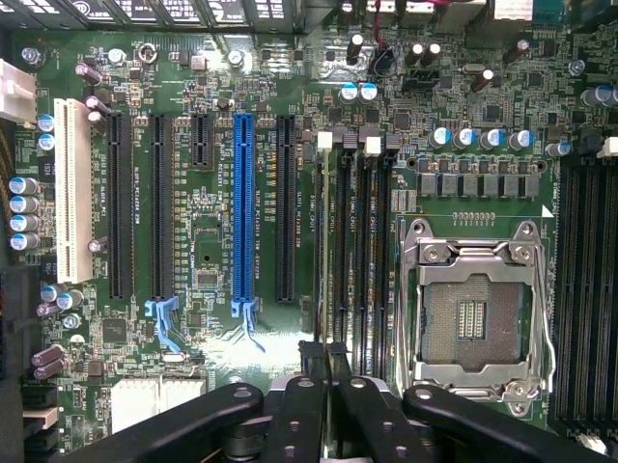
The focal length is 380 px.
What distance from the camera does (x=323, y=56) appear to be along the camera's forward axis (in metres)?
0.189

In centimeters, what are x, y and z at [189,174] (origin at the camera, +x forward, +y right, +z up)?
(19.1, -6.0, 3.1)

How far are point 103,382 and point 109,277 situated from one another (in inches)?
2.24

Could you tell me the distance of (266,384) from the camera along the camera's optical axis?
0.645ft

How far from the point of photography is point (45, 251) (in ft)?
0.625

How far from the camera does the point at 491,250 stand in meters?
0.191

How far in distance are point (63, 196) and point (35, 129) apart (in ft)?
0.139

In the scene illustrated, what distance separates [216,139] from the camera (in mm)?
190

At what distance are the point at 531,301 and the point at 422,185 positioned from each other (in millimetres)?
84

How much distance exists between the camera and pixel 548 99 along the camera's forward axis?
192 millimetres

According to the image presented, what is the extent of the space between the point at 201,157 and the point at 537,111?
0.171 m

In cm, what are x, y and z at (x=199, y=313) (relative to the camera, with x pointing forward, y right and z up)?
(19.4, -5.6, -4.0)

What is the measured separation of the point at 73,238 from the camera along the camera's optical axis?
0.178m

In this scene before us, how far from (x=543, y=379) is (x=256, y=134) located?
194 mm

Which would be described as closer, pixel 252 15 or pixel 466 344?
pixel 252 15

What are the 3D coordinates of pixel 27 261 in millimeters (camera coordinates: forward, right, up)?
(190, -142, -13)

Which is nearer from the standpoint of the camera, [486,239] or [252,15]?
[252,15]

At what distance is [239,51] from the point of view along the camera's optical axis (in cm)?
18.8

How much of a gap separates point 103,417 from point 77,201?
112mm

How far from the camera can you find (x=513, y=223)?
19.4cm

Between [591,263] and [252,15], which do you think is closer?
[252,15]
